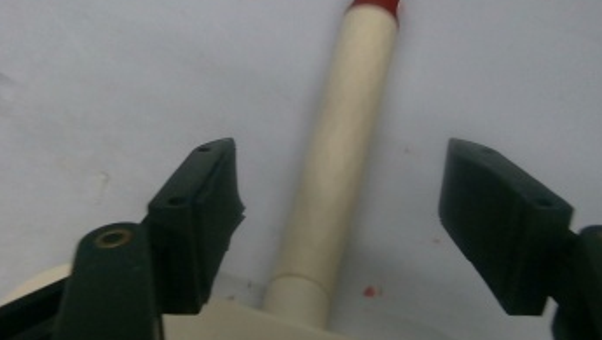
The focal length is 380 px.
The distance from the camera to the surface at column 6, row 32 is 155mm.
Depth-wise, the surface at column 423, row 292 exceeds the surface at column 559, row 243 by 56mm.
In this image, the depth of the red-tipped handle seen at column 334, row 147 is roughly 133mm.
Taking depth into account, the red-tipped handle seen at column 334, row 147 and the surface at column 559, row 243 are 76mm apart.
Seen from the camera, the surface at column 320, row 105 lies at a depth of 146mm.
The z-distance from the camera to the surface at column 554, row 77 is 156mm.
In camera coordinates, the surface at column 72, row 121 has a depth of 143mm.
